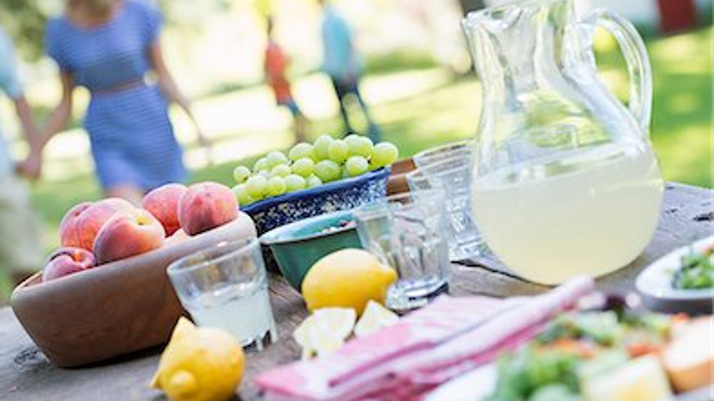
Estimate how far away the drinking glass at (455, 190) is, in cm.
194.3
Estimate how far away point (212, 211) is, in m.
1.957
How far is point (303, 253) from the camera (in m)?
1.918
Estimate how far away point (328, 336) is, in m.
1.537
